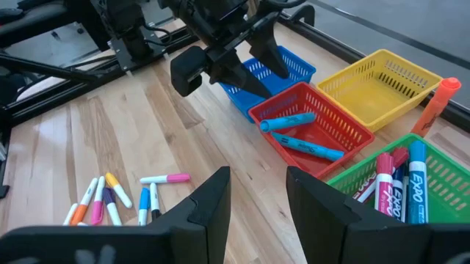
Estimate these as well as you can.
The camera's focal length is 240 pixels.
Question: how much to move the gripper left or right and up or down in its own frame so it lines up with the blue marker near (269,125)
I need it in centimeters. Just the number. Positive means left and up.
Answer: [-4.0, -6.0]

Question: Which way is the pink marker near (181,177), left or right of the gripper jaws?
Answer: left

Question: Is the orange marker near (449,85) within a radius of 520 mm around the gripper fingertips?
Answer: Yes.

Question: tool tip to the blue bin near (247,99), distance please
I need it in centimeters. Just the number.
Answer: 38.0

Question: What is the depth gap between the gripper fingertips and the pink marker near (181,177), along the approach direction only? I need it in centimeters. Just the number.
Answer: 24.1

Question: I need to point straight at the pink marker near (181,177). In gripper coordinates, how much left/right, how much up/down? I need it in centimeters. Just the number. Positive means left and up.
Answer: [9.9, -14.7]

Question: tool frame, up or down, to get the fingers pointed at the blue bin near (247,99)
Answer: down

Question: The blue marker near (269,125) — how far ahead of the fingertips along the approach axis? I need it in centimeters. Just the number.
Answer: 24.6

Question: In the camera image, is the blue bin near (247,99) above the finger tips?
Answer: Yes.

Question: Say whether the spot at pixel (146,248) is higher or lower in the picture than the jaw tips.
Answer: Lower.

